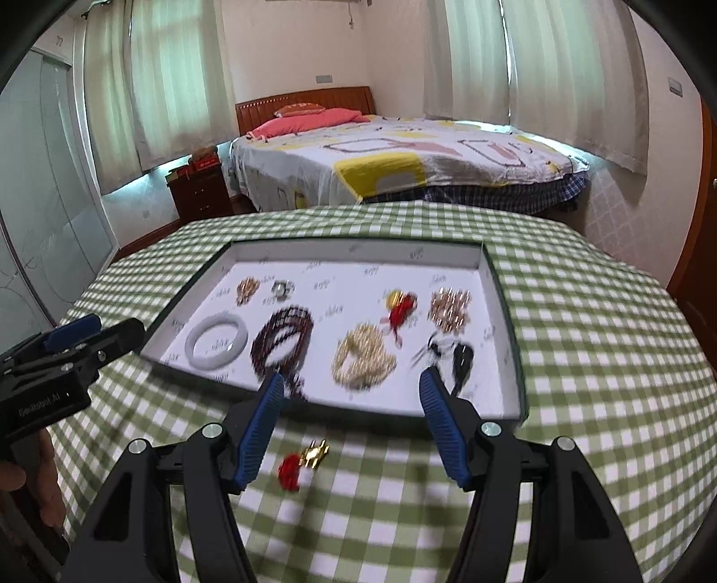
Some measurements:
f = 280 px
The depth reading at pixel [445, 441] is 0.08 metres.
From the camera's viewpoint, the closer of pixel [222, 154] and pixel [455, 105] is pixel [455, 105].
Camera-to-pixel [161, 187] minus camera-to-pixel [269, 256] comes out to 1.46 metres.
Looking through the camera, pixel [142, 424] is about 0.18 metres away.
